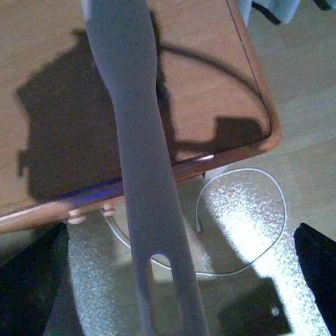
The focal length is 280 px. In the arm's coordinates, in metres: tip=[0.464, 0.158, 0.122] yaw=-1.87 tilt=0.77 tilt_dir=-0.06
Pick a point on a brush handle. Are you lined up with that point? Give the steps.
Brush handle: at (132, 119)
Spot straight below the gripper: (184, 233)
Error right in the picture ≈ -0.029 m
Error up in the picture ≈ 0.059 m
Picture right, in the arm's axes = (cos(yaw), sin(yaw)) = (cos(-1.87), sin(-1.87)) = (-0.295, -0.956)
Picture up, in the arm's axes = (-sin(yaw), cos(yaw)) = (0.956, -0.295)
Move = error right * picture right + error up * picture up = -0.029 * (-0.295, -0.956) + 0.059 * (0.956, -0.295) = (0.065, 0.010) m
Goal = tip + move = (0.464, 0.158) + (0.065, 0.010) = (0.529, 0.168) m
Length of the move = sqrt(0.065^2 + 0.010^2) = 0.066 m
Lined up (within 0.02 m)? 0.066 >= 0.02, so no
